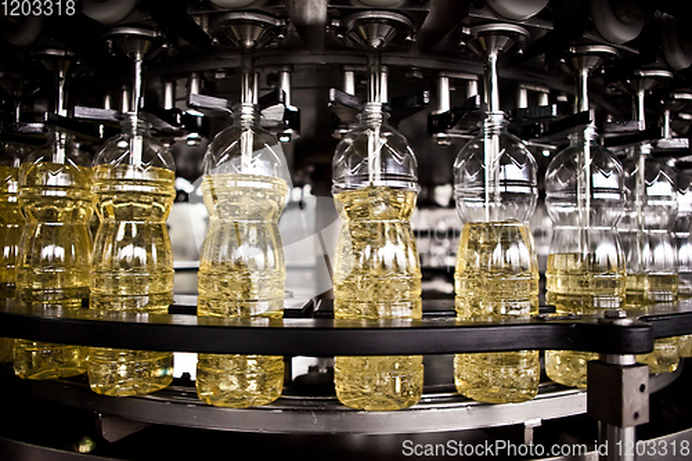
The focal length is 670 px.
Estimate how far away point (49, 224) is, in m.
0.681
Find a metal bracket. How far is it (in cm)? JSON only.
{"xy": [617, 393], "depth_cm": 51.9}
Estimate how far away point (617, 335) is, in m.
0.525
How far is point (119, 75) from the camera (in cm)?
77.8
